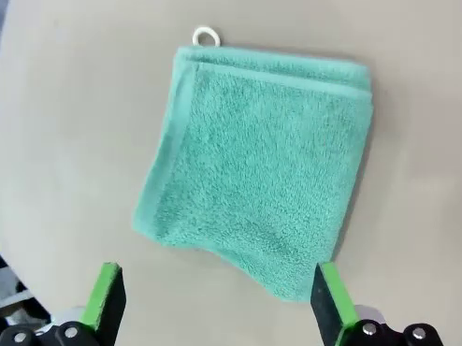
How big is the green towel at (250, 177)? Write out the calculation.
True span: about 17.7 cm
Endpoints: (229, 261), (282, 55)
Span in the image = sqrt((282 - 229)^2 + (261 - 55)^2) = 213 px
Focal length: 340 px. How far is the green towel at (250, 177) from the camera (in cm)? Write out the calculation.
Depth = focal length * true span / span in the image = 340 * 17.7 / 213 = 28.3 cm
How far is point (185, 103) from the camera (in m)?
0.29
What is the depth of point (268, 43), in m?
0.26
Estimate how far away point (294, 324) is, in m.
0.27
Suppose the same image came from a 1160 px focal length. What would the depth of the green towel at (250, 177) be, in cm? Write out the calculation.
Depth = focal length * true span / span in the image = 1160 * 17.7 / 213 = 96.4 cm
